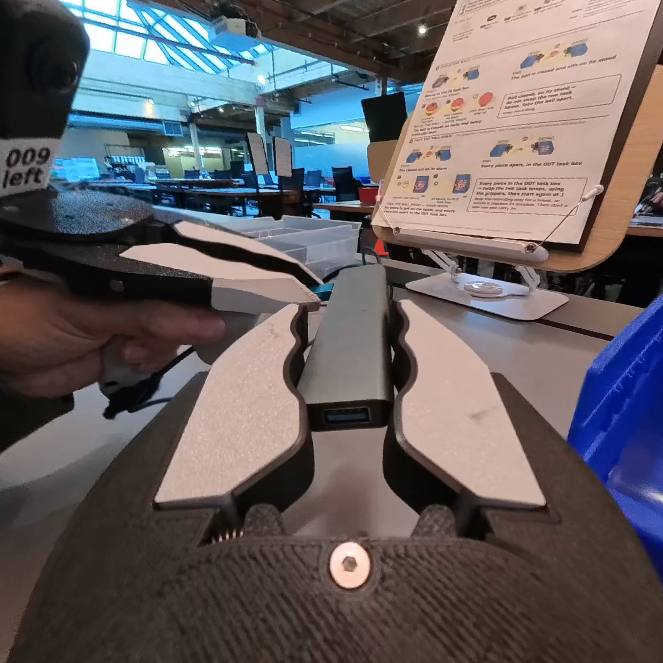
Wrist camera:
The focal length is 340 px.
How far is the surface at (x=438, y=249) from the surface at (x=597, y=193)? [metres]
approx. 0.186 metres
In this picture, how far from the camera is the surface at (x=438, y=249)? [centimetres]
approx. 47.5 centimetres
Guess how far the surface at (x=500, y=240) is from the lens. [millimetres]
approx. 402 millimetres
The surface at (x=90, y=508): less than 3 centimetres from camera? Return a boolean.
false
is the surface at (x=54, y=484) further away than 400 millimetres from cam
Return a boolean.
false
